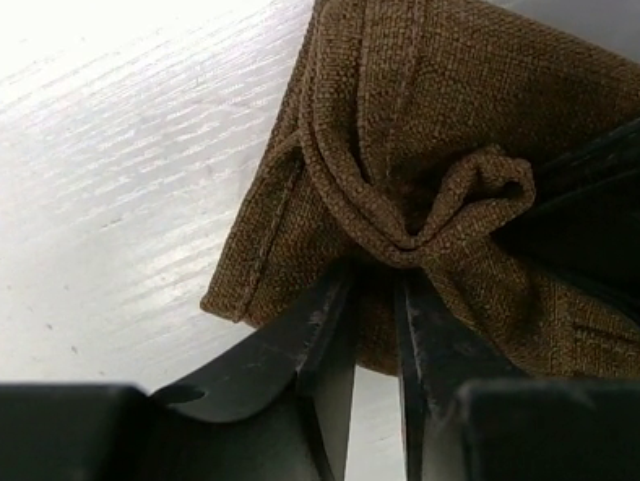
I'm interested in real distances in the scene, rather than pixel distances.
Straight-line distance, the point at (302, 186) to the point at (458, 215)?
3.4cm
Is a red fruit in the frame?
no
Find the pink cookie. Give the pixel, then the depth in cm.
can't see any pink cookie
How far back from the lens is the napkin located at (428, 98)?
12.4cm
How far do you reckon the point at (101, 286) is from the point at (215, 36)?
6.8cm
